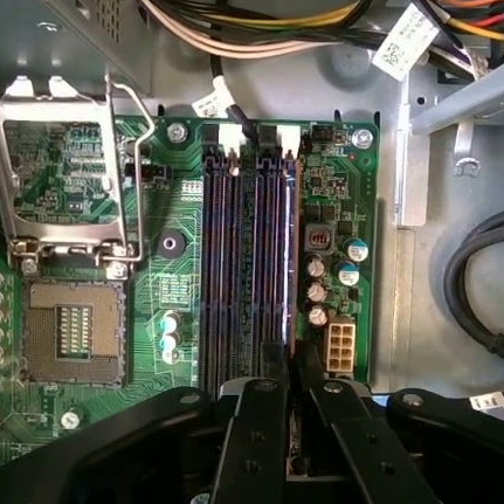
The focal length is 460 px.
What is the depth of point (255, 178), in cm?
17.4
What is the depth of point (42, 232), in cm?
17.5
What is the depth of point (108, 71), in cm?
14.8
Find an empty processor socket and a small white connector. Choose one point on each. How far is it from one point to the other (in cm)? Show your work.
Empty processor socket: at (71, 329), depth ≈ 18.3 cm
Small white connector: at (337, 349), depth ≈ 17.3 cm
Offset in the image plane ≈ 10.4 cm
Depth offset = 18.3 − 17.3 = 1.0 cm
Total distance = √(offset in the image plane² + depth offset²) = √(10.4² + 1.0²) = 10.4 cm
